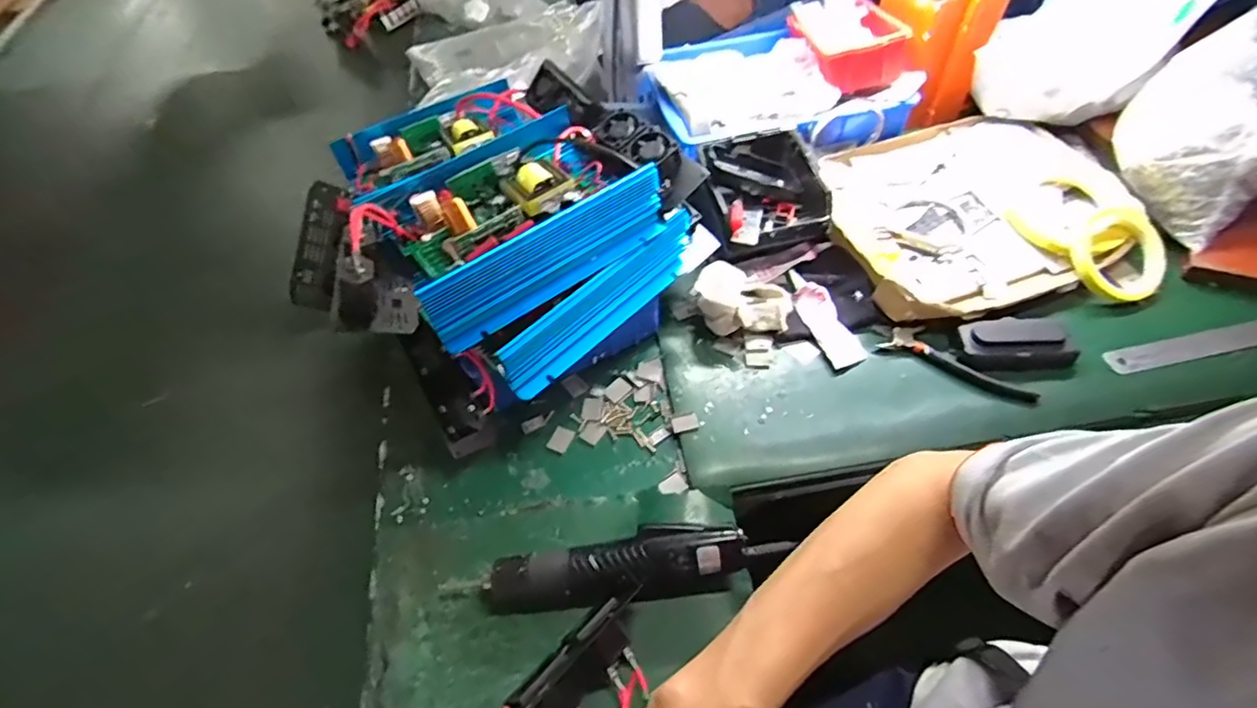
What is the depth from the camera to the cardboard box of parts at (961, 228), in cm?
64.7
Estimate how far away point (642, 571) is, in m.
0.450
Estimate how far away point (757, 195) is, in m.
0.629
